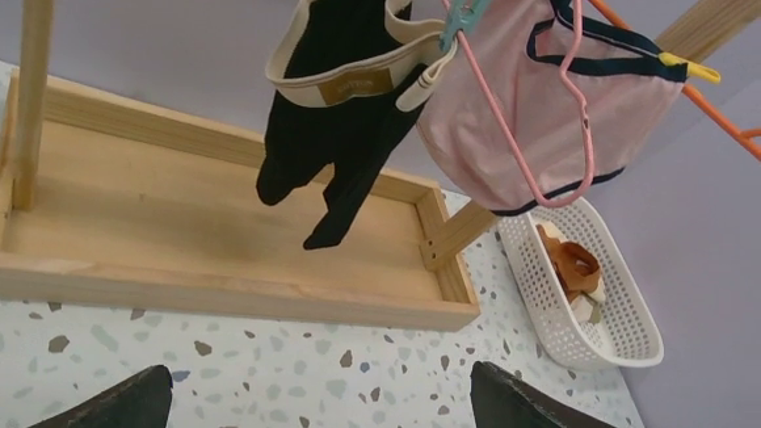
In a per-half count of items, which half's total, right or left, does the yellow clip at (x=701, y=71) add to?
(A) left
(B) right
(B)
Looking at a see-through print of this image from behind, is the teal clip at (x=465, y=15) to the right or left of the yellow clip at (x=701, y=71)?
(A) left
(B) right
(B)
